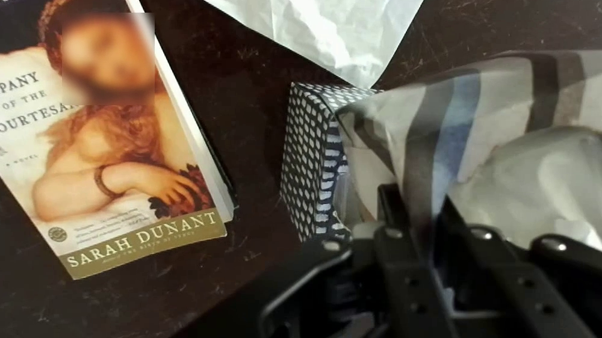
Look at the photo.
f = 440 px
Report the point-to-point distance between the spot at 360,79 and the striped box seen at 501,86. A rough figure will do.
26 cm

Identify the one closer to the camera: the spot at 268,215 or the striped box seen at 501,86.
the striped box seen at 501,86

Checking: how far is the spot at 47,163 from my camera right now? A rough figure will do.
33 cm

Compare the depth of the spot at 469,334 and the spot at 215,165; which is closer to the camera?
the spot at 469,334

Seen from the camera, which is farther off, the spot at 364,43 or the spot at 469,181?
the spot at 364,43

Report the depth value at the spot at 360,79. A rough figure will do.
41 cm

